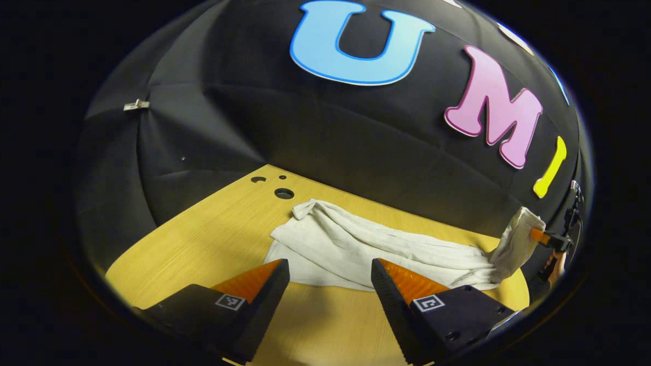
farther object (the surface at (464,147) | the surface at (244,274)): The surface at (464,147).
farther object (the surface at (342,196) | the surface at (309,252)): The surface at (342,196).
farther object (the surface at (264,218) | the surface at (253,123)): The surface at (253,123).
